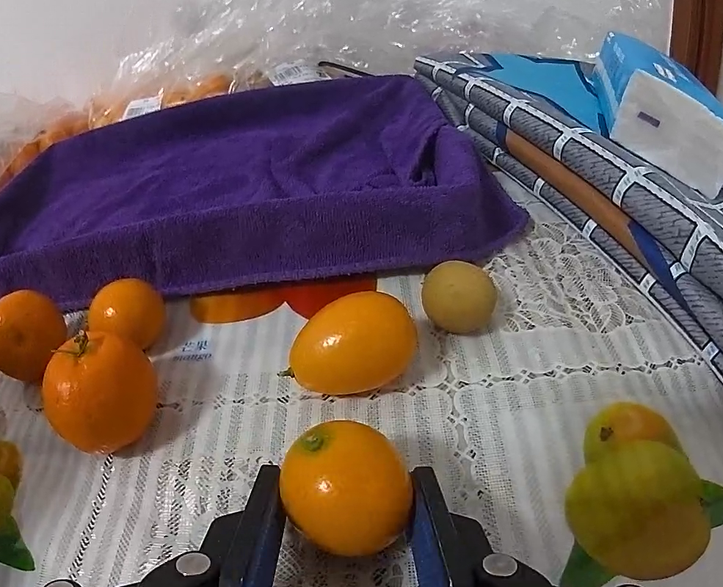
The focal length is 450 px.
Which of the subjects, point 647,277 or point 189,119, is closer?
point 647,277

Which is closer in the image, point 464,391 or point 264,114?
point 464,391

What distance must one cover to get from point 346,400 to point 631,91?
0.793 ft

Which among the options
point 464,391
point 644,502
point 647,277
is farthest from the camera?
point 647,277

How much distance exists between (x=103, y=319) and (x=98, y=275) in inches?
1.48

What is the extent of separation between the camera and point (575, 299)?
7.03 inches

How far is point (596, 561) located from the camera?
0.312ft

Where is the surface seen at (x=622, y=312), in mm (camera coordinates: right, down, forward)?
(111, 4, 169)

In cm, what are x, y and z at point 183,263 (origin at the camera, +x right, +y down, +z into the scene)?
(-7.6, -1.5, 18.4)

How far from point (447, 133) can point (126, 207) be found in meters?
0.20

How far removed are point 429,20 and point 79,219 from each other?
0.37 m

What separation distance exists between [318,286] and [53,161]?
1.021ft

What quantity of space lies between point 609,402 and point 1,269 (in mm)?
279

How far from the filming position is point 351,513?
0.291 ft

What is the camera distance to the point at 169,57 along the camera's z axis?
416 mm

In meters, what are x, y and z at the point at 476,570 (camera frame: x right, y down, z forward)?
(0.021, 0.048, 0.068)

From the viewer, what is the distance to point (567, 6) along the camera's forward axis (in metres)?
0.41

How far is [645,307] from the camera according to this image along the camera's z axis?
0.17 meters

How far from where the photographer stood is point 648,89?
0.689 feet

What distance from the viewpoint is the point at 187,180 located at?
0.28 m

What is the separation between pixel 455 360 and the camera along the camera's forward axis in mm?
157

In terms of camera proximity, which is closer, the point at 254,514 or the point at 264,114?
the point at 254,514

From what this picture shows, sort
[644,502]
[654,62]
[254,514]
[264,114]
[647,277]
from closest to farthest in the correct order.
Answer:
[254,514] < [644,502] < [647,277] < [654,62] < [264,114]
